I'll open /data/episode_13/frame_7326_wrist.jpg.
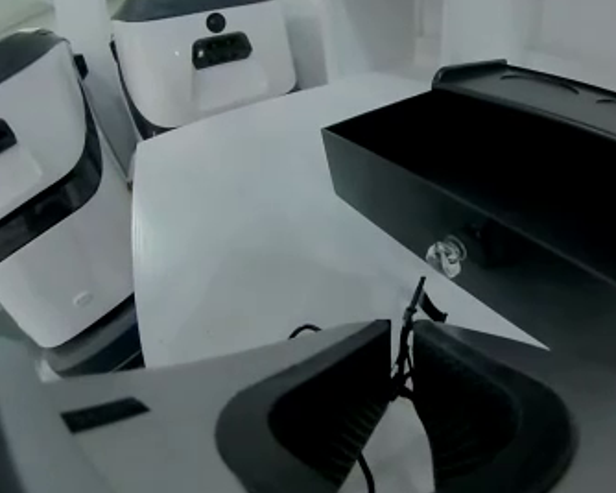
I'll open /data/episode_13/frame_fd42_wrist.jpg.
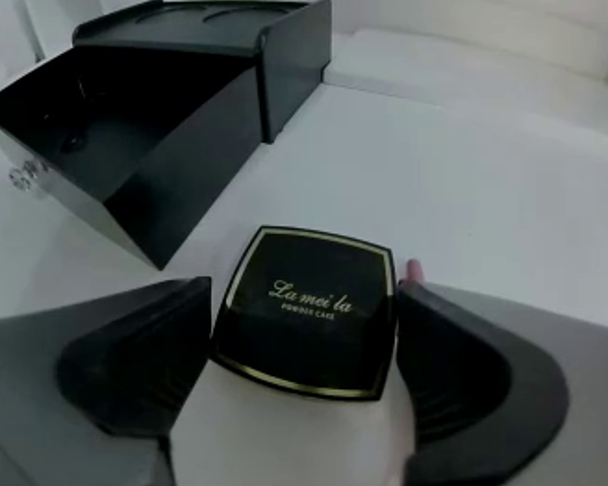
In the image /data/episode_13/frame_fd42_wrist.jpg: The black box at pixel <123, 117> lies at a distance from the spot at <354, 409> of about 263 millimetres.
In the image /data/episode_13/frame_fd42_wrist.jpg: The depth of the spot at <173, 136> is 106 millimetres.
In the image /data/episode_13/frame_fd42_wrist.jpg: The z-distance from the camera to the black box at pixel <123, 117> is 203 millimetres.
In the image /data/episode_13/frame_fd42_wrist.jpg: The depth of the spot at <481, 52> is 272 millimetres.
